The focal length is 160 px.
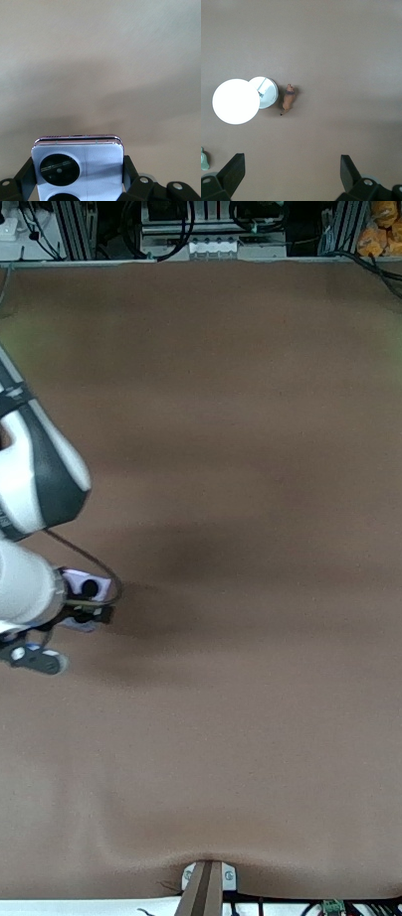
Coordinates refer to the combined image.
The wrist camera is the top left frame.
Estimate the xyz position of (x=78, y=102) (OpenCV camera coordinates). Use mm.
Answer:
(-34, 3, 245)

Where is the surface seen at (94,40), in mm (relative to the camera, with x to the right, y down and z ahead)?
(-8, -81, 219)

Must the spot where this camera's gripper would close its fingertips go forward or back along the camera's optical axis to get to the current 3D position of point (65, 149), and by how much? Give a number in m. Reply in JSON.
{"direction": "back", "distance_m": 0.036}

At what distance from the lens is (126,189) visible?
0.413 feet

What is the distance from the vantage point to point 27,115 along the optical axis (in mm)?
250

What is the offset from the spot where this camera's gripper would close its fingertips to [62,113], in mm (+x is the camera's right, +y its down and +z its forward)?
(-38, -40, 87)

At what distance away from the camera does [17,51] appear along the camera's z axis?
22.2cm

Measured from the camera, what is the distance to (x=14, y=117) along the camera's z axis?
24.9cm

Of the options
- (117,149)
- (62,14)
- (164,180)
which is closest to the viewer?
(117,149)

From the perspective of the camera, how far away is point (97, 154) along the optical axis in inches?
5.09

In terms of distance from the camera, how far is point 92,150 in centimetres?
12.8

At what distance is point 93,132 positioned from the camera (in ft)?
0.845

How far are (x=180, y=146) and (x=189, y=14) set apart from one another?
191 millimetres

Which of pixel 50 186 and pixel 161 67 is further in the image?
pixel 161 67

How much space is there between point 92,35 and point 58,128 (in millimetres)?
148

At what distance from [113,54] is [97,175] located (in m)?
0.156

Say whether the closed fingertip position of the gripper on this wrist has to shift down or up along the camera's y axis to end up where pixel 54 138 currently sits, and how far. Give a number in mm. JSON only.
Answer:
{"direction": "up", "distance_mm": 28}

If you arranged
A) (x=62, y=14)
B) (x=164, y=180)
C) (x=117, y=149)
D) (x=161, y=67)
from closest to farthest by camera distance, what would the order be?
1. (x=117, y=149)
2. (x=62, y=14)
3. (x=161, y=67)
4. (x=164, y=180)

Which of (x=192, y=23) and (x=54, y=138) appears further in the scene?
(x=192, y=23)

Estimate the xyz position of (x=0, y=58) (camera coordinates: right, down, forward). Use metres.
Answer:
(-0.141, -0.059, 0.219)

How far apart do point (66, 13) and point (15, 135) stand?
7.99 inches

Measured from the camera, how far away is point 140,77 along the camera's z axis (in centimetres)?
23.4

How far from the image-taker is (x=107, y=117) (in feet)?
0.826

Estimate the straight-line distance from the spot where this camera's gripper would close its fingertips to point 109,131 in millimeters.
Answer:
103

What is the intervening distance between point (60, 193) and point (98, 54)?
0.172m

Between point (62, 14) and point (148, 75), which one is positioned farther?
point (148, 75)

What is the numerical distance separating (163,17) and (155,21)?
11 mm
